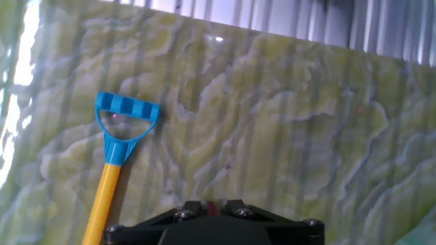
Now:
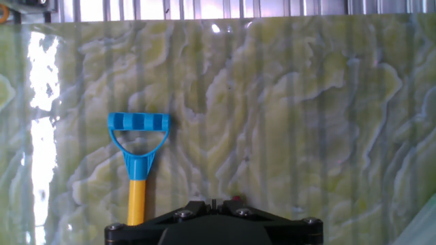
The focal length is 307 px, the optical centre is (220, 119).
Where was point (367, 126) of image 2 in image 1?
[349, 158]
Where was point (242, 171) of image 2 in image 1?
[221, 178]
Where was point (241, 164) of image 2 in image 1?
[221, 170]
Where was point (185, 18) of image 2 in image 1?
[195, 16]
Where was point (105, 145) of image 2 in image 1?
[87, 123]
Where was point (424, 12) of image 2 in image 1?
[419, 63]
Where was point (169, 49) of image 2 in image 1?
[174, 42]
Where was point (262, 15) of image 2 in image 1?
[269, 31]
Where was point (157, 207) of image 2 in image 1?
[126, 197]
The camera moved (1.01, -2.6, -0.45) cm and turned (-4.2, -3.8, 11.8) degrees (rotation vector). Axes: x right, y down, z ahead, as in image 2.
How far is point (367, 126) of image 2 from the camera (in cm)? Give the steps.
Same point in image 1: (349, 158)
Lens distortion: small
Without the rotation = (349, 158) rotated by (4.2, 3.8, -11.8) degrees = (376, 106)
Disparity in y = 106 - 126 = -20 px
Pixels from centre = 106 - 119 = -13 px
Depth = (focal length · move down - pixels from centre · move ahead) / disparity = (307 · (-2.6) - (-13) · (-0.45)) / (-20) = (-798.2 - 5.85) / (-20) = -804.05 / (-20) = 40.2 cm
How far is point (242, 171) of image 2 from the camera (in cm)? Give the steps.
Same point in image 1: (221, 178)
Lens distortion: small
Without the rotation = (221, 178) rotated by (4.2, 3.8, -11.8) degrees = (251, 152)
Disparity in y = 152 - 171 = -19 px
Pixels from centre = 152 - 119 = 33 px
Depth = (focal length · move down - pixels from centre · move ahead) / disparity = (307 · (-2.6) - 33 · (-0.45)) / (-19) = (-798.2 - (-14.85)) / (-19) = -783.35 / (-19) = 41.2 cm
